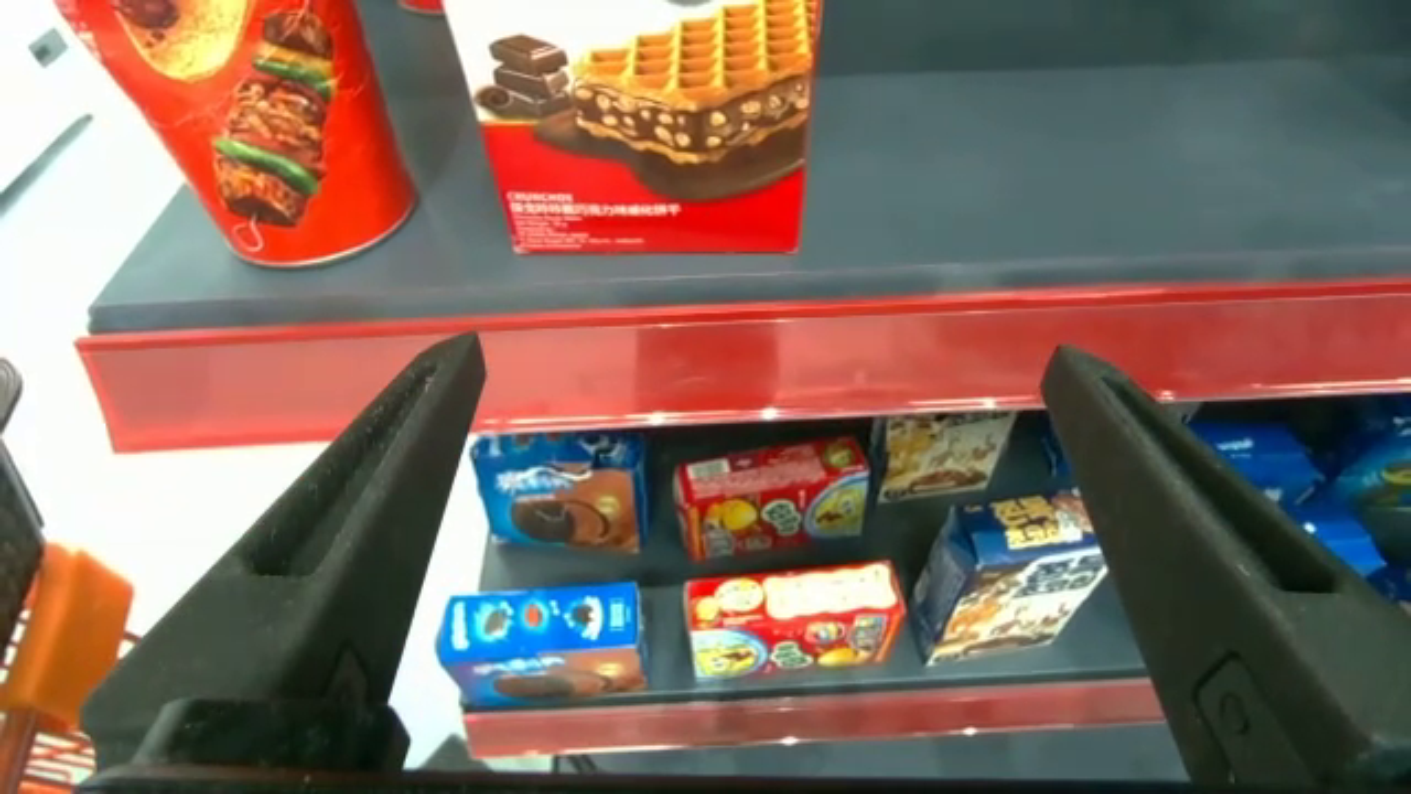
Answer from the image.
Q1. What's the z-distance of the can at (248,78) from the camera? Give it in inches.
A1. 7.5 in.

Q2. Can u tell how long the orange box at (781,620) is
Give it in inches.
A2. 5.5 in.

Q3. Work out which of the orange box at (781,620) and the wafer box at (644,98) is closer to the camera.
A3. The wafer box.

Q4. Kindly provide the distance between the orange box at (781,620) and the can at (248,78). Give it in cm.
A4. 39.4 cm.

